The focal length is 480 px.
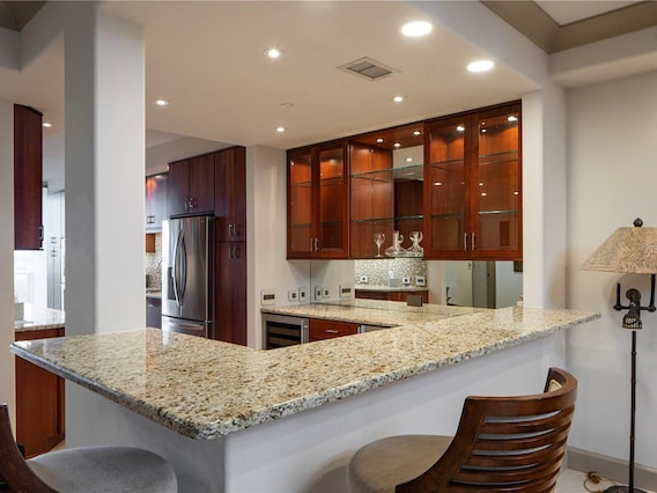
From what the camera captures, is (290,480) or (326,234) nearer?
(290,480)

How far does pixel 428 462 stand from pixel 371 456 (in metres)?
0.17

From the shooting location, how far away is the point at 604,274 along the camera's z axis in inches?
121

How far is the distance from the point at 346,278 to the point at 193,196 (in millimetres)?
1762

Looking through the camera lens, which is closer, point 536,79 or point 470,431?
point 470,431

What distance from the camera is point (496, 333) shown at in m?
2.09

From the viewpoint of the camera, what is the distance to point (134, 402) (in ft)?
3.61

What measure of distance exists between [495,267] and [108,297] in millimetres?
2633

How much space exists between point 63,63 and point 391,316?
2.68 meters

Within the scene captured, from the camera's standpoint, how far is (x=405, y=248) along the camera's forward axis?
12.9 ft

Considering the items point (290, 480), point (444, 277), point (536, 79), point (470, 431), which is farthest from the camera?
point (444, 277)

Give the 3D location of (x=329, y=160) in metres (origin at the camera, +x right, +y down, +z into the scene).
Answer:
(0.00, -0.76, 4.27)

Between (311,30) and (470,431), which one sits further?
(311,30)

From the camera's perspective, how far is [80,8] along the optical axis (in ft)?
6.28

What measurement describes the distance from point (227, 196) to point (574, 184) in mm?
2868

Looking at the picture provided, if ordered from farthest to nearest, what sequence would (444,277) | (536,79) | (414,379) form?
(444,277) > (536,79) > (414,379)

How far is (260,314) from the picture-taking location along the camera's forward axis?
14.1 ft

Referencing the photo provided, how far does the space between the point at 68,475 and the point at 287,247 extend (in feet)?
11.0

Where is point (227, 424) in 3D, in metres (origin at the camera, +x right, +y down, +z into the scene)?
(-0.21, 0.36, 0.97)

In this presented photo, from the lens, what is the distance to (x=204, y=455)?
1.28 metres

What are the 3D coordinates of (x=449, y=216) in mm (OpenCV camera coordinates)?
(851, -208, 3439)

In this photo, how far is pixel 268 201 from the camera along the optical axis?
173 inches

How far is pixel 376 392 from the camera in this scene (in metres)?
1.65
